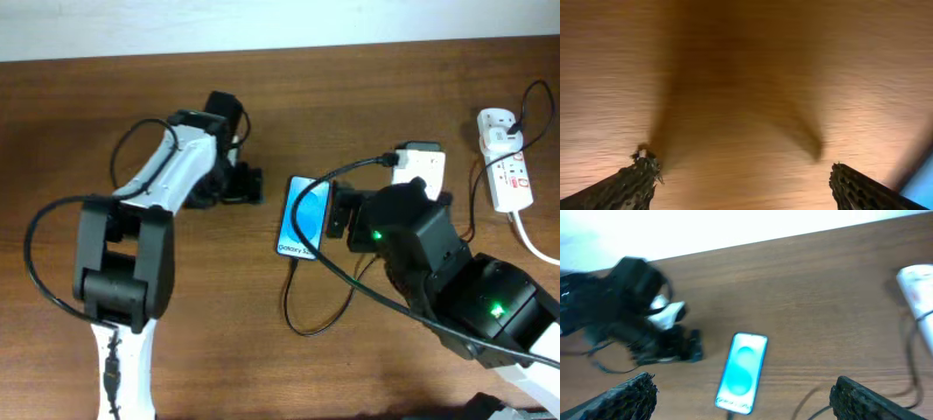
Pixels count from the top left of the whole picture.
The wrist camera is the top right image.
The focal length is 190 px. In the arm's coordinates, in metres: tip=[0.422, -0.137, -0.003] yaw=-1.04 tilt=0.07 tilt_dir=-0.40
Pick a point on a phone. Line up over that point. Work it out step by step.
Phone: at (922, 186)
Spot straight below the gripper: (744, 160)
Gap right in the picture ≈ 0.112 m
Gap up in the picture ≈ -0.023 m
Picture right, in the arm's axes = (cos(yaw), sin(yaw)) = (cos(-1.04), sin(-1.04)) = (0.506, -0.862)
Picture up, in the arm's axes = (-sin(yaw), cos(yaw)) = (0.862, 0.506)
Move = gap right · picture right + gap up · picture up = 0.112 · (0.506, -0.862) + (-0.023) · (0.862, 0.506) = (0.037, -0.108) m
Target = tip + move = (0.422, -0.137) + (0.037, -0.108) = (0.459, -0.245) m
Distance to move = √(0.037² + (-0.108)²) = 0.114 m
Lined up to begin with (within 0.02 m)? 0.114 ≥ 0.02, so no
